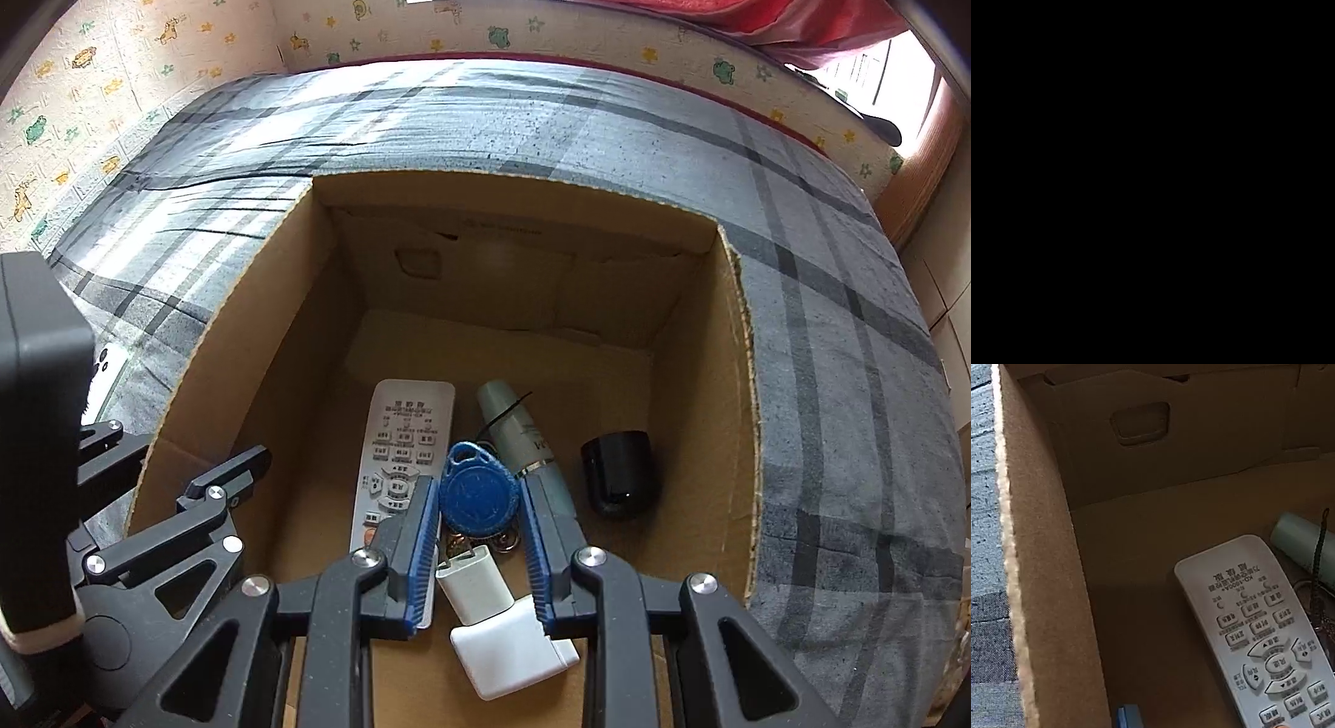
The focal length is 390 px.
Operator: The spot at pixel x=1019, y=375 is how far from the camera, in m? Use a full sentence.
Robot: In this image, the depth of the spot at pixel x=1019, y=375 is roughly 0.152 meters.
Operator: The open cardboard box at x=1032, y=572 is how far from the camera, in m? Use a full sentence.
Robot: In this image, the depth of the open cardboard box at x=1032, y=572 is roughly 0.089 meters.
Operator: The spot at pixel x=1242, y=540 is how far from the camera, in m? Use a full sentence.
Robot: In this image, the depth of the spot at pixel x=1242, y=540 is roughly 0.185 meters.
Operator: The spot at pixel x=1136, y=472 is how far from the camera, in m? Use a full sentence.
Robot: In this image, the depth of the spot at pixel x=1136, y=472 is roughly 0.222 meters.
Operator: The spot at pixel x=1080, y=516 is how far from the camera, in m? Use a full sentence.
Robot: In this image, the depth of the spot at pixel x=1080, y=516 is roughly 0.228 meters.
Operator: The spot at pixel x=1122, y=398 is how far from the camera, in m? Use a full sentence.
Robot: In this image, the depth of the spot at pixel x=1122, y=398 is roughly 0.183 meters.
